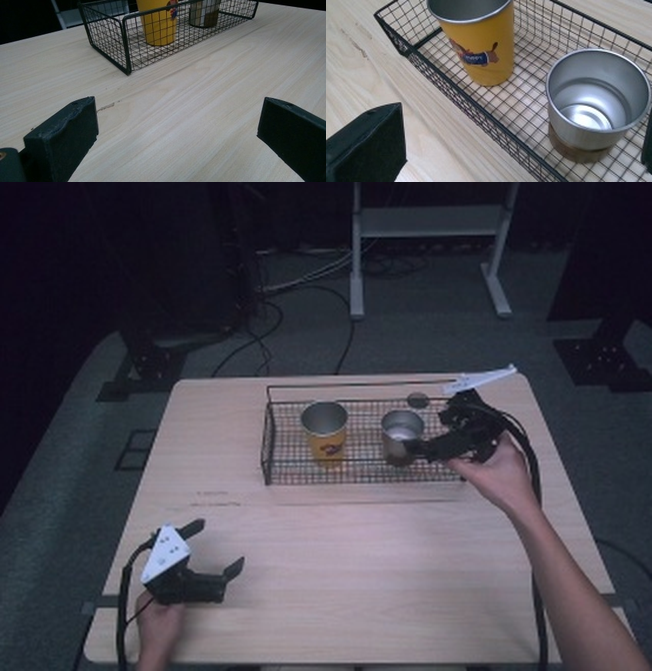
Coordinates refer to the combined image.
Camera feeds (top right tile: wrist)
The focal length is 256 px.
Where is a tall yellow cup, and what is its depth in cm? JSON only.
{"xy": [479, 24], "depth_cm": 21.7}
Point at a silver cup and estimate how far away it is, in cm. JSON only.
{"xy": [597, 99], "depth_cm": 26.0}
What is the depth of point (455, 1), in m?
0.278
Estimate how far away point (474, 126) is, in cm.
28.9
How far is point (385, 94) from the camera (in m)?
0.329
